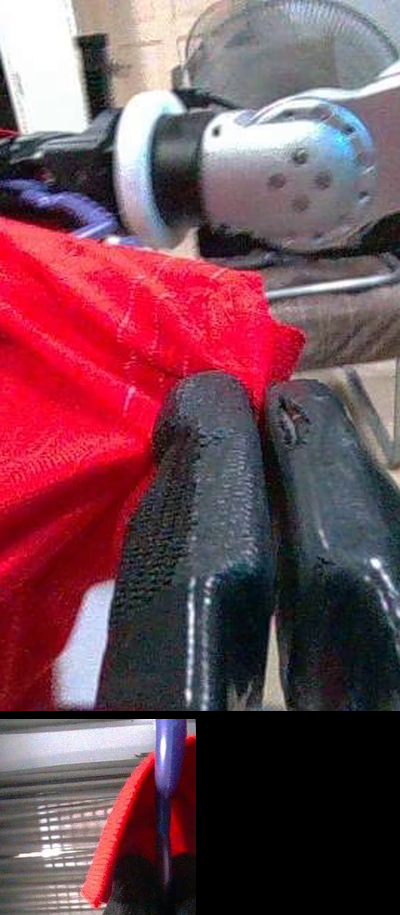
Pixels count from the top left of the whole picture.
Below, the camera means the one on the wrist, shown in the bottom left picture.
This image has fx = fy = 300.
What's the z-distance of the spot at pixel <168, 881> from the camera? 7.3 cm
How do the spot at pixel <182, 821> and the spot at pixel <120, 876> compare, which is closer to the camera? the spot at pixel <120, 876>
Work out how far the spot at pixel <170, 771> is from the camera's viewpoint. 7.2 cm
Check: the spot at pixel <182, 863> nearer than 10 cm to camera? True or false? true
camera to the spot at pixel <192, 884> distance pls 6.9 cm
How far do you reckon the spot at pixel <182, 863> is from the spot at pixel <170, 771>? 2.5 cm
